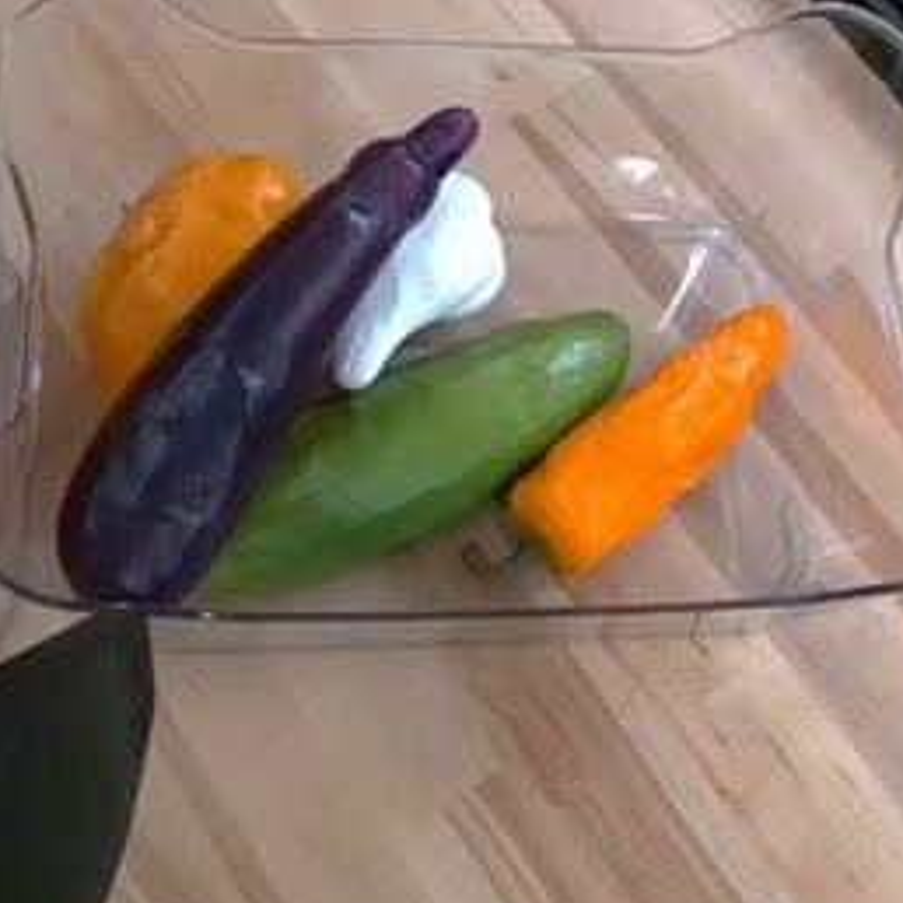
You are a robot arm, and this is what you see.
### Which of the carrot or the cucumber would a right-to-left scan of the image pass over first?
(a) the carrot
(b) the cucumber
(a) the carrot

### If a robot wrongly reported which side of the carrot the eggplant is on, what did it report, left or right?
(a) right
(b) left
(a) right

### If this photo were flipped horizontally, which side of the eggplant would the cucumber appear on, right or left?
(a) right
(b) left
(b) left

